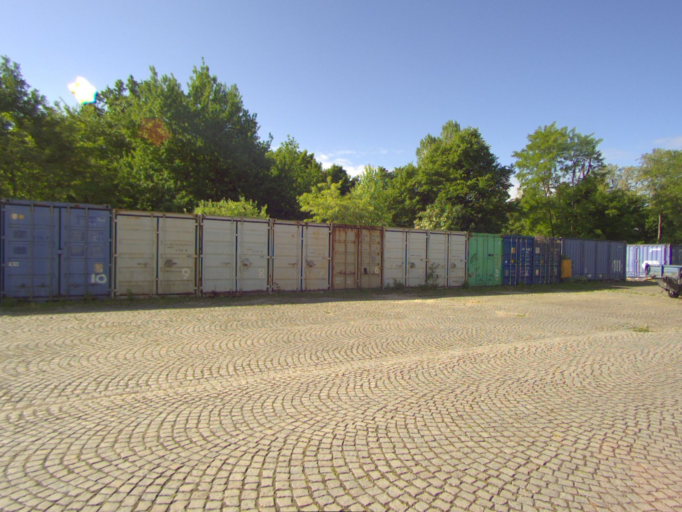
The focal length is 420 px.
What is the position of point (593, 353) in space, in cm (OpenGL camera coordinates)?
(414, -153, -696)

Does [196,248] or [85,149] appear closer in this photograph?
[196,248]

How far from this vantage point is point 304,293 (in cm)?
1457

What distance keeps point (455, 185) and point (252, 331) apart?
35443 mm

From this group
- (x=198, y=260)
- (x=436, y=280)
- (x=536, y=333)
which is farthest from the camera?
(x=436, y=280)

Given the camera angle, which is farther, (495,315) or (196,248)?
(196,248)

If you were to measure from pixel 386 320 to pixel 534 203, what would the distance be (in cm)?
4152

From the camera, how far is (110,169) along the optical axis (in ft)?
113

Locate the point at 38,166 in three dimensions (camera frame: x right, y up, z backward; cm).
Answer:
(-2120, 601, -2902)

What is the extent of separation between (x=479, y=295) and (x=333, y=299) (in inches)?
243

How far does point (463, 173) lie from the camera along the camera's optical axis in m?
45.5

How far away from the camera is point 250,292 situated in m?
14.2

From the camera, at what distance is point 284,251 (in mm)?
14920

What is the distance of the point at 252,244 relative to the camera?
1429cm

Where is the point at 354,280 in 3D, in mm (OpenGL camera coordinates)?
(535, -948, -16442)

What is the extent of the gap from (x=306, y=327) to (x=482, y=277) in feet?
46.2

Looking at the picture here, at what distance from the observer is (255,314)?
9988mm

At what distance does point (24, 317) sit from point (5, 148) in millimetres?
22079

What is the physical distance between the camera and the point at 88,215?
1172 centimetres

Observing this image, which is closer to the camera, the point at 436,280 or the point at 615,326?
the point at 615,326

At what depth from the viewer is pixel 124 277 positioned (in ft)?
40.1

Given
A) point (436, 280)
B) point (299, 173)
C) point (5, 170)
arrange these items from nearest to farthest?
point (436, 280) → point (5, 170) → point (299, 173)

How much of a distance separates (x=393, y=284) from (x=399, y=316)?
723 centimetres
